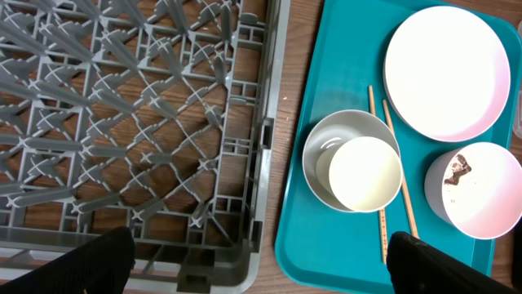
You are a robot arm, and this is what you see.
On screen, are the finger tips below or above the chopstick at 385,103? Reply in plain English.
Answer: The finger tips appear below the chopstick at 385,103 in the image.
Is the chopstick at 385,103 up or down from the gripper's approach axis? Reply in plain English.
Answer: It's down.
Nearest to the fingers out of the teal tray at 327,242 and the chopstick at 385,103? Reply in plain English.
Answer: The teal tray is the nearer one.
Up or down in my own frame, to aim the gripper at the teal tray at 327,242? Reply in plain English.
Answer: The gripper should go down.
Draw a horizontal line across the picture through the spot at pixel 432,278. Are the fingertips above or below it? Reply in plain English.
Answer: In the picture, the fingertips are above the spot at pixel 432,278.
